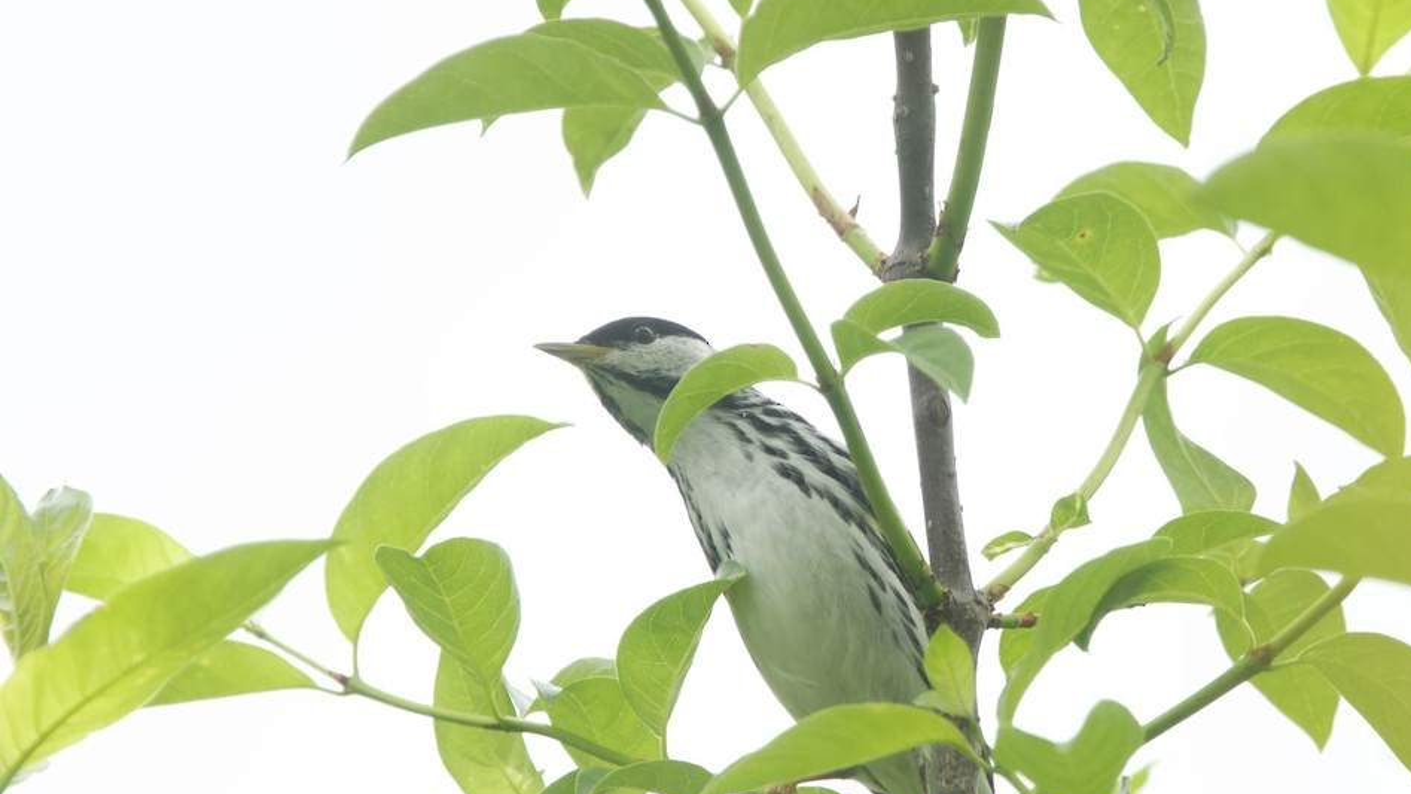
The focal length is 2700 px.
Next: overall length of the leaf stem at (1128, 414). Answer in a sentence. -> My estimate is 8.4 cm.
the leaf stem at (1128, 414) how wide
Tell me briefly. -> Just about 0.3 cm.
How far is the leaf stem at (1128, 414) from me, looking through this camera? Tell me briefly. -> Roughly 48.2 cm.
